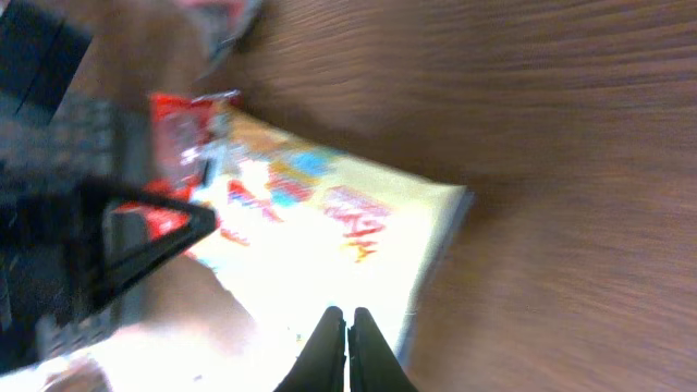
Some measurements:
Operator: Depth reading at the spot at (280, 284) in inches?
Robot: 8.9in
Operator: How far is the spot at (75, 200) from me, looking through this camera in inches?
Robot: 5.7in
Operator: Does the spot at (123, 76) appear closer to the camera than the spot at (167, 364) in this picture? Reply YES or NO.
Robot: NO
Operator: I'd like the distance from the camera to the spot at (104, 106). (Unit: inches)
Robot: 19.0in
